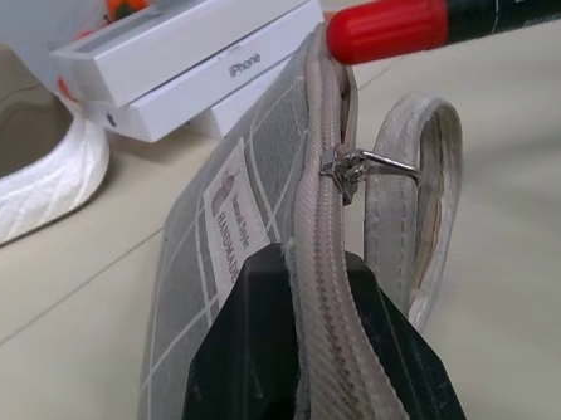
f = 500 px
Which is the more distant of the flat grey grid-lined fabric pouch located at (225, 233) and pixel (169, 43)?
[A] the flat grey grid-lined fabric pouch located at (225, 233) [B] pixel (169, 43)
Answer: [B] pixel (169, 43)
Which is the more distant of pixel (24, 371) and pixel (434, 258)?
[A] pixel (24, 371) [B] pixel (434, 258)
Answer: [A] pixel (24, 371)
How far back from the lens is pixel (262, 335)?
[A] 66mm [B] 142mm [C] 97mm
Answer: [A] 66mm
How much distance separates the camera from pixel (254, 286)?
[A] 105mm [B] 50mm [C] 72mm [D] 35mm
Answer: [C] 72mm
If I'm looking through this camera, how far away is pixel (225, 313)?
[A] 72mm [B] 43mm [C] 118mm
Answer: [A] 72mm
Next, the distance between the flat grey grid-lined fabric pouch located at (225, 233) and pixel (321, 320).
[A] 156mm [B] 71mm [C] 342mm
Answer: [B] 71mm
Check: pixel (321, 320) nearer than 100mm to camera?
[A] Yes [B] No
Answer: [A] Yes
